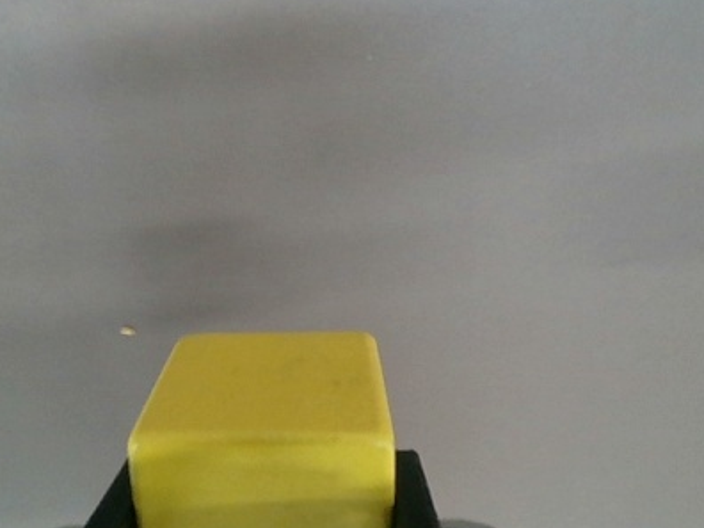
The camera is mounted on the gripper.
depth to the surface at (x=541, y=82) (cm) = 31.8
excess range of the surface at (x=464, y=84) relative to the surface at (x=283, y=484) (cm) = 19.2
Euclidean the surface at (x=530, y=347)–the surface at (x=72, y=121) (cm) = 26.3
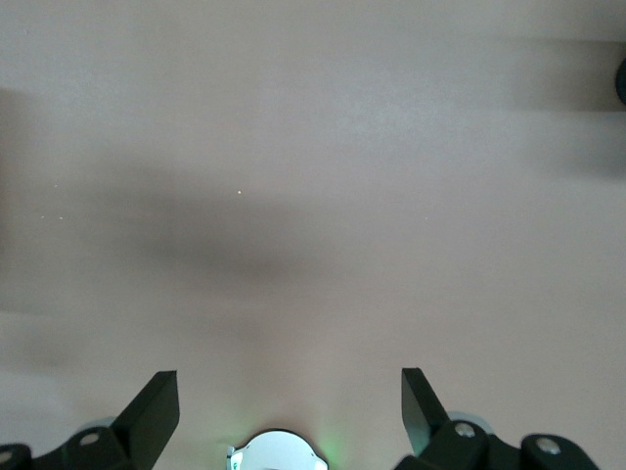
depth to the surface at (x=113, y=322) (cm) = 69.0
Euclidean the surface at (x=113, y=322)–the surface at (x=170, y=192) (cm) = 27.1
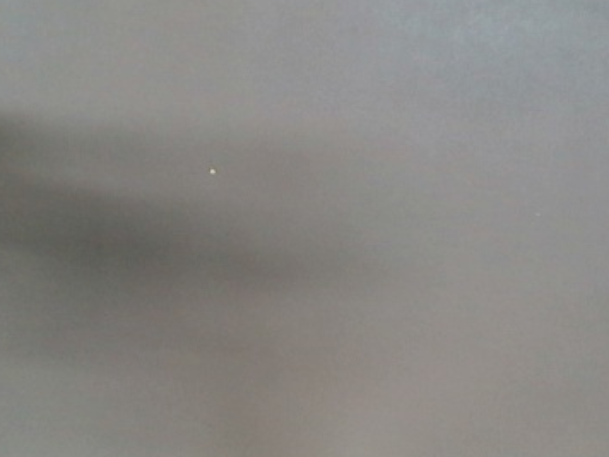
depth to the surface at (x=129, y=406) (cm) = 71.8
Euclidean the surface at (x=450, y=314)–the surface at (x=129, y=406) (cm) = 35.8
